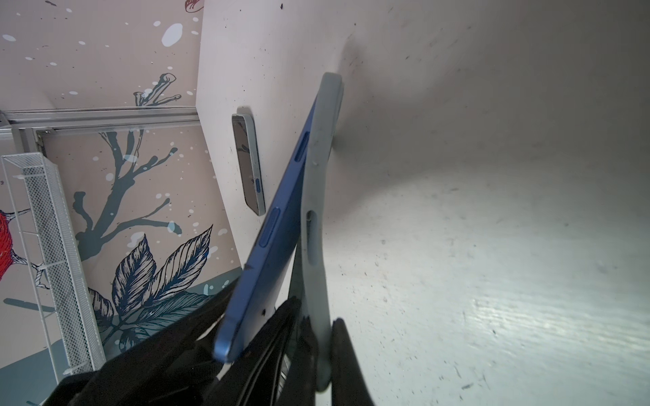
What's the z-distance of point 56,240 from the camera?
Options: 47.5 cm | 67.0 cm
47.5 cm

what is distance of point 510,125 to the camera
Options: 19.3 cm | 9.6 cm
9.6 cm

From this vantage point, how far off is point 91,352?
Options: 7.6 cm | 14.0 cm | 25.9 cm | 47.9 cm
47.9 cm

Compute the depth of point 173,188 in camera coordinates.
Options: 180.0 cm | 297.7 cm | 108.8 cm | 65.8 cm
65.8 cm

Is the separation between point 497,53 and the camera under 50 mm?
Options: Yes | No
No

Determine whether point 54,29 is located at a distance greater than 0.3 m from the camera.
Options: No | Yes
Yes

